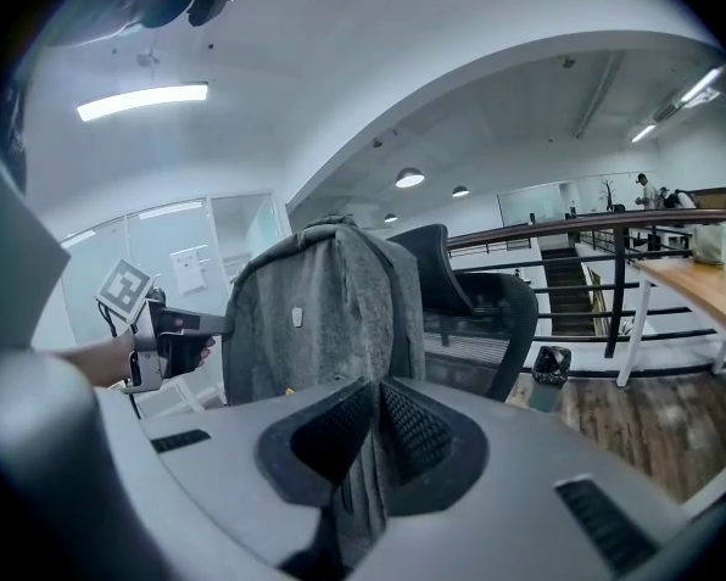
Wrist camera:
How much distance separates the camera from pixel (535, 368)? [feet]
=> 2.2 feet.
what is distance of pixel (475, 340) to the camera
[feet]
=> 0.9 feet.
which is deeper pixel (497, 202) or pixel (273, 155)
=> Pixel (497, 202).
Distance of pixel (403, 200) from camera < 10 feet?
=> No.
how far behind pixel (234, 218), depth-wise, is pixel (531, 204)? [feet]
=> 5.4 feet.
